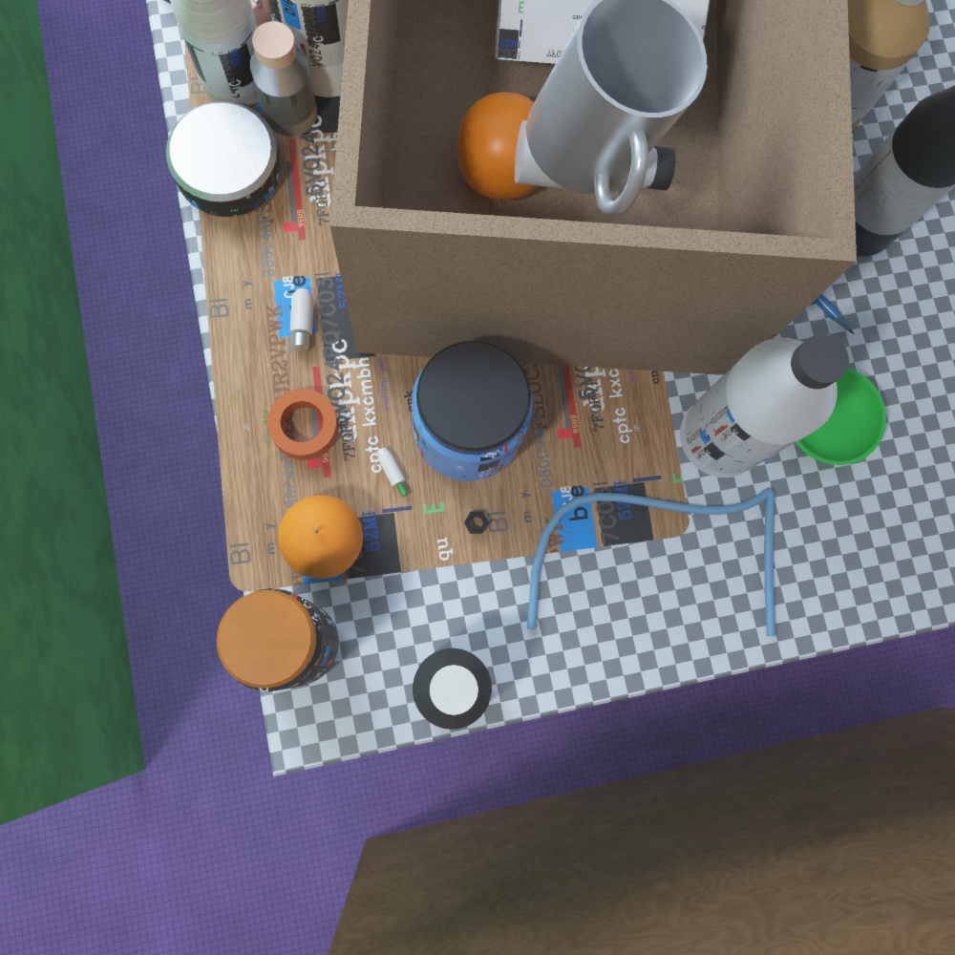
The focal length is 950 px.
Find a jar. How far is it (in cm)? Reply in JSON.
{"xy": [471, 410], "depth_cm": 63.8}
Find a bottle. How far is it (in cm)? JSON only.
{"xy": [764, 404], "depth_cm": 59.6}
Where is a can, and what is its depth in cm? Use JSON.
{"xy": [224, 159], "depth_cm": 73.0}
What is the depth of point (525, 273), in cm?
57.9
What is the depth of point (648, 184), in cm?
69.1
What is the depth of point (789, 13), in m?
0.637
